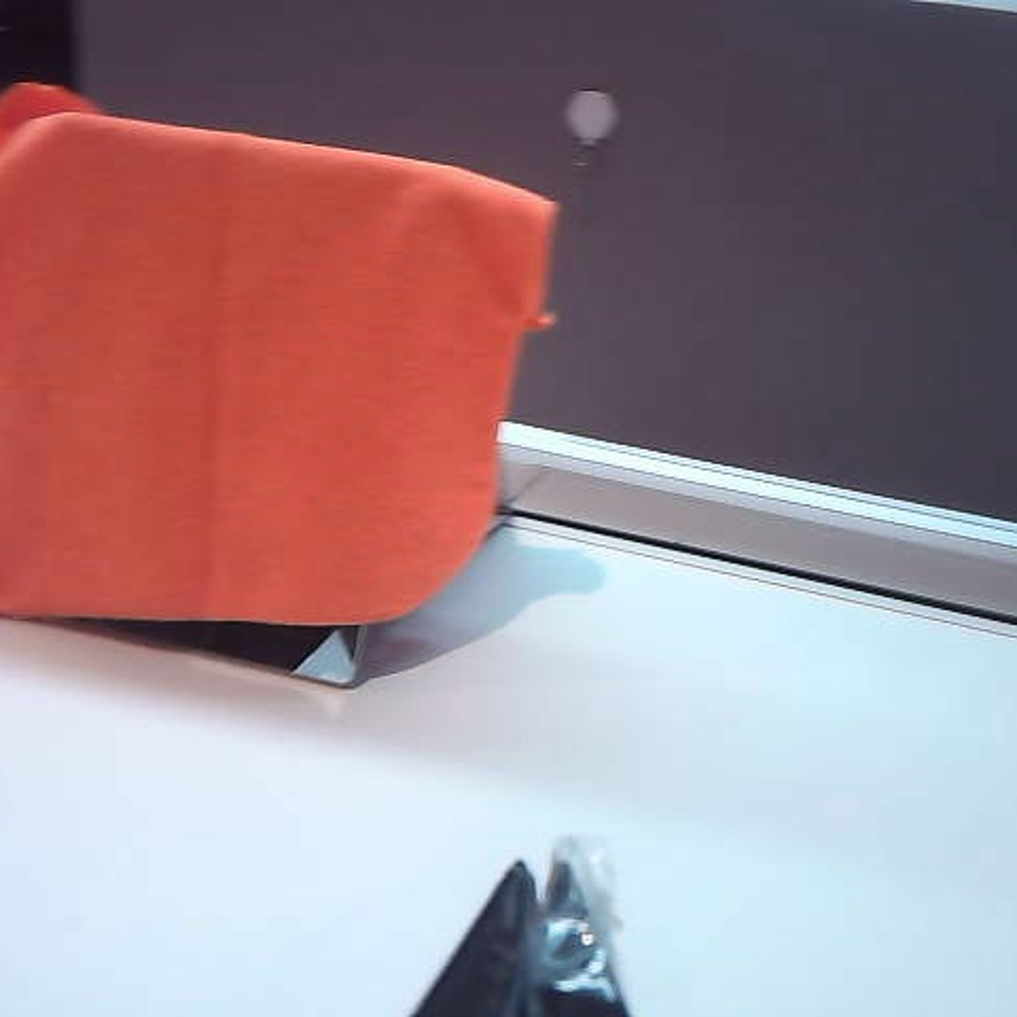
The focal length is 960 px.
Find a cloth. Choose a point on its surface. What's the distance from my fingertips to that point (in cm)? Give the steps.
Where the fingertips would meet: at (545, 880), depth ≈ 9.6 cm
Cloth: at (223, 371), depth ≈ 43.3 cm
Forward = object depth - fingertip depth = 43.3 - 9.6 = 33.7 cm
Right of the fingertips ≈ -17.5 cm
Down from the fingertips ≈ -9.7 cm
Straight-line distance = √(forward² + right² + down²) = √(33.7² + (-17.5)² + (-9.7)²) = 39.2 cm
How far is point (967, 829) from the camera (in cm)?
40.1
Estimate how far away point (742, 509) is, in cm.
70.7
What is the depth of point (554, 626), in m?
0.51
